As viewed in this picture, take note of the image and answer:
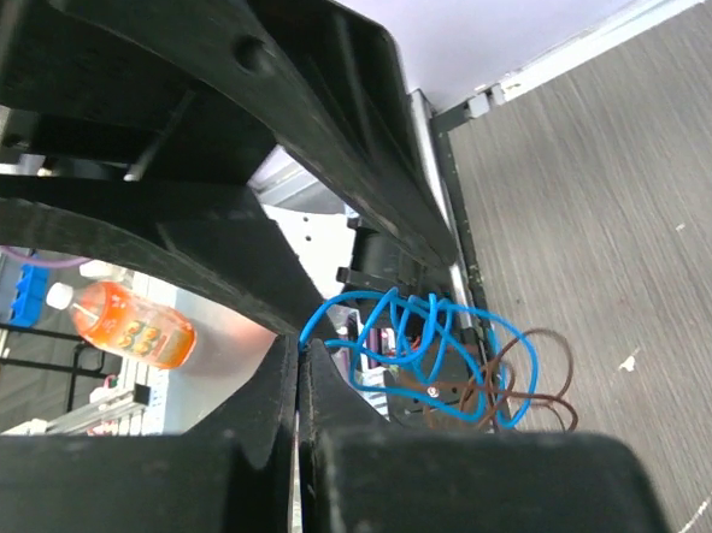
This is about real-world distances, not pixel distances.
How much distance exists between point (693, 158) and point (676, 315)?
142 mm

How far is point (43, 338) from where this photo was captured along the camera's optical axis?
9.235 feet

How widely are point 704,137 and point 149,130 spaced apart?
479mm

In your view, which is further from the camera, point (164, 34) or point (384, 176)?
point (384, 176)

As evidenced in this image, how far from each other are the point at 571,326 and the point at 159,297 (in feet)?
2.087

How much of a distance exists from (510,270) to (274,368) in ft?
1.444

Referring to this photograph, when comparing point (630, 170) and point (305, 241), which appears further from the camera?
point (630, 170)

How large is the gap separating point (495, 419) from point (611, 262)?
168mm

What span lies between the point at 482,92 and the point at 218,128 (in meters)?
0.558

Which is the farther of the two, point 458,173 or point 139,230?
point 458,173

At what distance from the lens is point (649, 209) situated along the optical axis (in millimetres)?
468

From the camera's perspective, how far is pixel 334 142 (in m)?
0.129

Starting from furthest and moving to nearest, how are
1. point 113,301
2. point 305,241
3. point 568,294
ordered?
point 113,301 → point 568,294 → point 305,241

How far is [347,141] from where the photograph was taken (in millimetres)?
132

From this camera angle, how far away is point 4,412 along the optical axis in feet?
8.885

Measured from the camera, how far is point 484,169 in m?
0.584

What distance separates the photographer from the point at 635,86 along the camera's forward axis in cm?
52.5

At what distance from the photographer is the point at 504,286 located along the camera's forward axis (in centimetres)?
51.4

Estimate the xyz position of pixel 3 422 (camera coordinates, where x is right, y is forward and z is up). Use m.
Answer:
(-1.951, 2.668, -0.865)

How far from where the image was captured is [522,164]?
560 millimetres

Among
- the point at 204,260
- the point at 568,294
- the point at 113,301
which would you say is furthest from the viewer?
the point at 113,301

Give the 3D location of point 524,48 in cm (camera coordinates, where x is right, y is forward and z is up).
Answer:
(20.2, 65.7, 26.4)

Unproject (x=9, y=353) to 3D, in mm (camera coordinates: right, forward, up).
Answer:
(-2139, 2996, -533)
